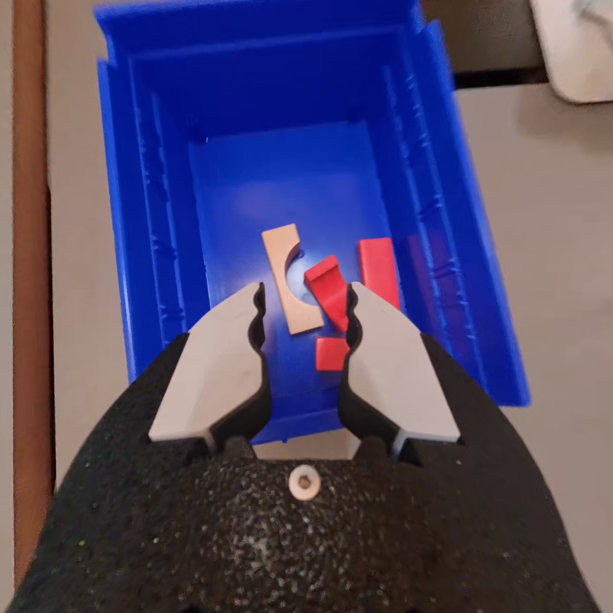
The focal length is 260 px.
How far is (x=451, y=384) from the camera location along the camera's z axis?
7.3cm

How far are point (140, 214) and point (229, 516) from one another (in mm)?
179

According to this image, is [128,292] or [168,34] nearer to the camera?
[128,292]

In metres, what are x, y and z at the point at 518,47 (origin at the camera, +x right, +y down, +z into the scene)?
(0.234, -0.286, 0.284)

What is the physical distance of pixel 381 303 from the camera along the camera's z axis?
10.8cm

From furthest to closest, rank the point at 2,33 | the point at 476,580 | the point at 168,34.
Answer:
the point at 2,33 → the point at 168,34 → the point at 476,580

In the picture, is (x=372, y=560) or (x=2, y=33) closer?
(x=372, y=560)

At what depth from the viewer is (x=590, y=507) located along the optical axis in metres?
0.238

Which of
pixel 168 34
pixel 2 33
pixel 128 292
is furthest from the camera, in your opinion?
pixel 2 33

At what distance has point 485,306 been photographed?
0.523 feet

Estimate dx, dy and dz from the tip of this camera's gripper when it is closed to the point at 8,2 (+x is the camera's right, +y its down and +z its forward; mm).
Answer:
(-282, -277, 100)

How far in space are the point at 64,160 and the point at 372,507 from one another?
1.224ft

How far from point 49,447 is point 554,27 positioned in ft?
2.187

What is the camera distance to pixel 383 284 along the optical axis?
234mm

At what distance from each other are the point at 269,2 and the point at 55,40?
268 millimetres

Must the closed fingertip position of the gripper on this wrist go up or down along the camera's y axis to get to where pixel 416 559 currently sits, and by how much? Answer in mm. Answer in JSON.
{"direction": "down", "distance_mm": 50}

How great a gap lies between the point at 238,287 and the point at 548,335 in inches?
12.07

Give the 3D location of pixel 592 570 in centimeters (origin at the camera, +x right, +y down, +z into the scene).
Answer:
(25.9, 23.8, 23.3)

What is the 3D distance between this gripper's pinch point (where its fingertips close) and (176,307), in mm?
102

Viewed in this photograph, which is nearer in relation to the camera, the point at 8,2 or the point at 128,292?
the point at 128,292

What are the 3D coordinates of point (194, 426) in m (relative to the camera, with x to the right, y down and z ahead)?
(-0.027, 0.029, 0.062)

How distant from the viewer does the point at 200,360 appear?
0.080 meters

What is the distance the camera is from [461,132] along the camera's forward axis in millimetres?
160

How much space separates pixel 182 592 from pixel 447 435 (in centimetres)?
5.8

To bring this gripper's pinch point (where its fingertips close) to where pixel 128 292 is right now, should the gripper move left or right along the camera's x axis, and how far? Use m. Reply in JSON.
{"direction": "left", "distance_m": 0.098}

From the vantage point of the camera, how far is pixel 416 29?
17.8cm

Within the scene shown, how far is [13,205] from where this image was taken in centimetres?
22.5
